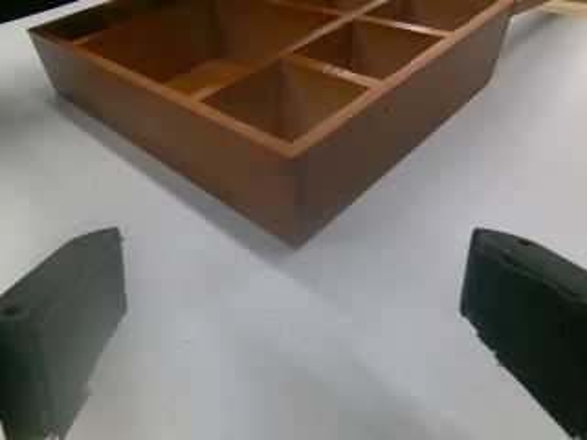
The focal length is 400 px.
[request] camera to point (26, 182) distance pls
In cm, please. A rough figure will do. Say it as you would aloud.
[reply] twenty-two centimetres
[request] Of the two, the box at (235, 173) and point (371, 184), which is closest to the camera?
[reply] the box at (235, 173)
[request] Is point (268, 169) in excess of 20 centimetres from the lens? (Y/N)
[reply] N
